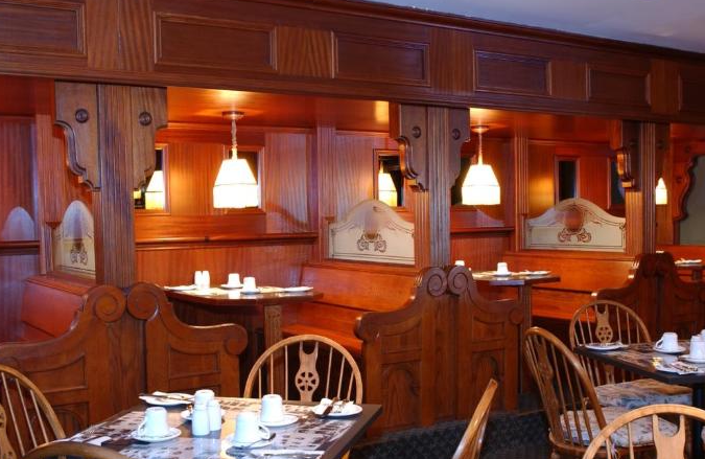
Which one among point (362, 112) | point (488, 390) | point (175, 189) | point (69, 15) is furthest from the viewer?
point (175, 189)

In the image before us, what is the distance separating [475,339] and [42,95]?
9.80 ft

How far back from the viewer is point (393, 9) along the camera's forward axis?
463cm

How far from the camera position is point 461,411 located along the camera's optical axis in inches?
194

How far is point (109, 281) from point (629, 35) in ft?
12.5

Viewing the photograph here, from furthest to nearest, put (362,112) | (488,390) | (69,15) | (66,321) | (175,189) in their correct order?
(175,189), (362,112), (66,321), (69,15), (488,390)

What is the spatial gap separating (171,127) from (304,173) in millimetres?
1266

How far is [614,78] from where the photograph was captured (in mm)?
5703

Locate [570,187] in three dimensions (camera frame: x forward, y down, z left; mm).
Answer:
(9033, -462, -2433)

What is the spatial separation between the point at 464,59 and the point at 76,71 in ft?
7.59

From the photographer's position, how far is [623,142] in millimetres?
5886

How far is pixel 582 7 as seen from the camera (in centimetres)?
484

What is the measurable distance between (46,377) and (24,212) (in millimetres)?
2570

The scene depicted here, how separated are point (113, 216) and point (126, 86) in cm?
63

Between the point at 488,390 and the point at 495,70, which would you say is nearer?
the point at 488,390

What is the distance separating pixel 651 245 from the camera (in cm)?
605

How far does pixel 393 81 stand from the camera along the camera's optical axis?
15.4 ft

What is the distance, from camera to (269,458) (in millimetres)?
2290

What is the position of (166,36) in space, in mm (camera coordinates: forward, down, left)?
(4018, -945, 911)

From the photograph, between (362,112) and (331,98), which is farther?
(362,112)

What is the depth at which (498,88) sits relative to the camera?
5120mm

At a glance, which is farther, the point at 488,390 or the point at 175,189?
the point at 175,189

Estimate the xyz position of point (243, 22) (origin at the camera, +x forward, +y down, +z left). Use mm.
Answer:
(4226, -1064, 560)
